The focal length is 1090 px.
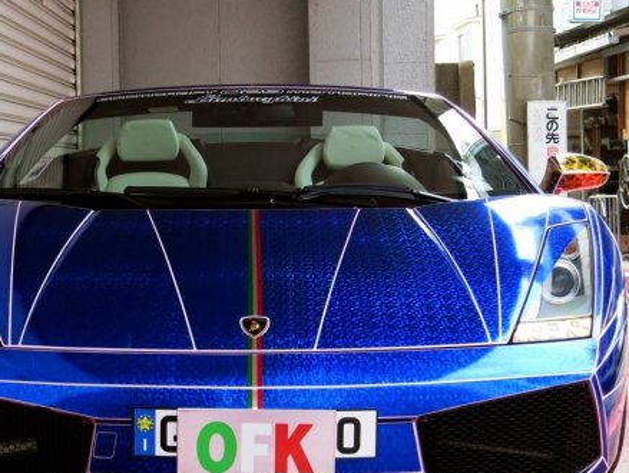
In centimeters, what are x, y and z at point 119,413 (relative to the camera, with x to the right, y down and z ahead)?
(-38, 35, 213)

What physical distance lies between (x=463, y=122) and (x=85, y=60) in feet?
18.2

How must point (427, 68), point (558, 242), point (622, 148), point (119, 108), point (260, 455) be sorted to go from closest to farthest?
point (260, 455) < point (558, 242) < point (119, 108) < point (427, 68) < point (622, 148)

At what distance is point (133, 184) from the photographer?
3.22m

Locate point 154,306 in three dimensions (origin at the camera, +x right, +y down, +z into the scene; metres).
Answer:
(-0.33, 0.14, 2.26)

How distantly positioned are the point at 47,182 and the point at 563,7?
59.0 ft

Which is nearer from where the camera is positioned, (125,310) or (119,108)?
(125,310)

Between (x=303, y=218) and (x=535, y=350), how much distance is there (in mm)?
646

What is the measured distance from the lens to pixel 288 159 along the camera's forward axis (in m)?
3.71

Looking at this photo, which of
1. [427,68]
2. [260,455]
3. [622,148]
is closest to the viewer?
[260,455]

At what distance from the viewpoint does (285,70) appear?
8678mm

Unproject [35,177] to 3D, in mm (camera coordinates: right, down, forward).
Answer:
(-837, -178, 3233)

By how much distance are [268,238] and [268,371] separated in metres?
0.43

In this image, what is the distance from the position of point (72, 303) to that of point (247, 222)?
0.49 meters

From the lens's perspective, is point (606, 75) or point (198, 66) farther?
point (606, 75)

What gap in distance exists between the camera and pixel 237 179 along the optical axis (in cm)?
357

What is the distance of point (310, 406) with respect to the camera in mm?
2131

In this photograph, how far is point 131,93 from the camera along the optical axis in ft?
11.5

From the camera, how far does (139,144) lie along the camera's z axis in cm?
340

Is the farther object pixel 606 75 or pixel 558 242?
pixel 606 75

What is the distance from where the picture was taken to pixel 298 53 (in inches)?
341

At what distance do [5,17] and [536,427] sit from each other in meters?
4.64

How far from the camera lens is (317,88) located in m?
3.52
